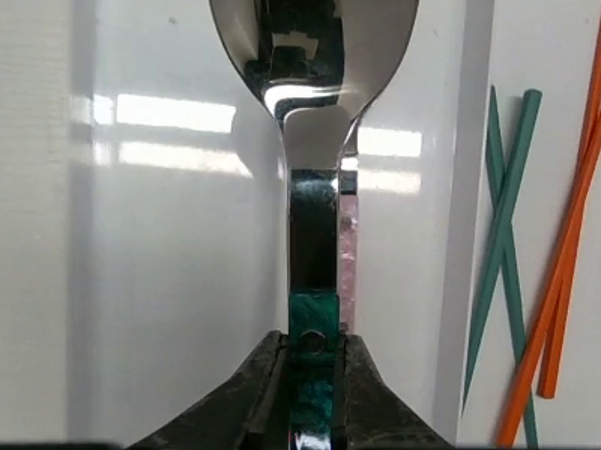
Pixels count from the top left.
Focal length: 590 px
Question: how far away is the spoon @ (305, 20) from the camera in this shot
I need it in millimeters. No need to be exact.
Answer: 125

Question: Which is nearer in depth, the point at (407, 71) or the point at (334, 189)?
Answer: point at (334, 189)

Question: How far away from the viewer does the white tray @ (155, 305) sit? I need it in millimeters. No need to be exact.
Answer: 258

